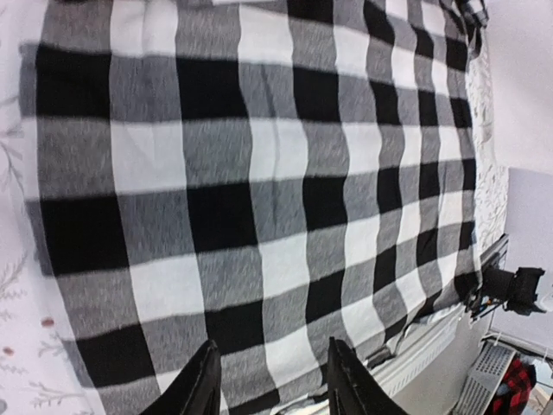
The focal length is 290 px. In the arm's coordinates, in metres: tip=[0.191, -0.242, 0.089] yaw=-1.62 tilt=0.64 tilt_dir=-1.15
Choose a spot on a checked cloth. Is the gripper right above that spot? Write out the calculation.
Checked cloth: at (260, 199)
Spot straight below the gripper: (192, 270)
Offset right in the image ≈ 0.046 m
Offset up in the image ≈ 0.038 m
Image right, in the arm's axes = (cos(yaw), sin(yaw)) = (cos(-1.62), sin(-1.62)) = (-0.049, -0.999)
Image up, in the arm's axes = (-sin(yaw), cos(yaw)) = (0.999, -0.049)
Move = offset right × image right + offset up × image up = 0.046 × (-0.049, -0.999) + 0.038 × (0.999, -0.049) = (0.036, -0.048) m
Goal = tip + move = (0.191, -0.242) + (0.036, -0.048) = (0.227, -0.290) m
Length of the move = √(0.036² + (-0.048)²) = 0.060 m
Lined up (within 0.02 m)? 0.060 ≥ 0.02, so no
